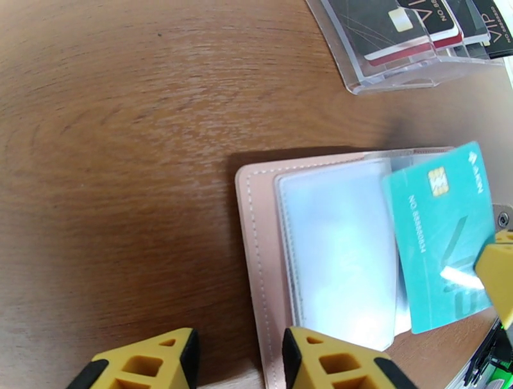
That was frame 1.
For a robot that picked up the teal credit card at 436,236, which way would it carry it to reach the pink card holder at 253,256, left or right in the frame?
Left.
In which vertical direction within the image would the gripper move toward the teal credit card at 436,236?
Up.
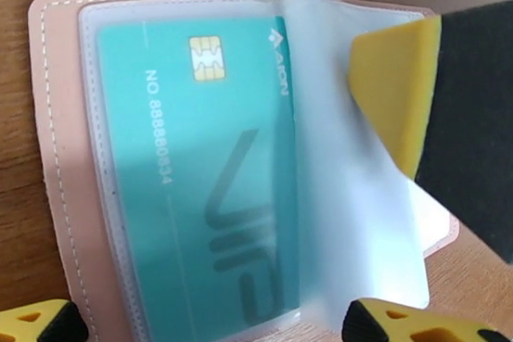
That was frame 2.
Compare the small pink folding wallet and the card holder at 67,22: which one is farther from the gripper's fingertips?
The card holder.
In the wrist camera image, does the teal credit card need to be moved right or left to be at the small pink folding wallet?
Left.
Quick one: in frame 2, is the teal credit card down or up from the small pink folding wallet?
Up.
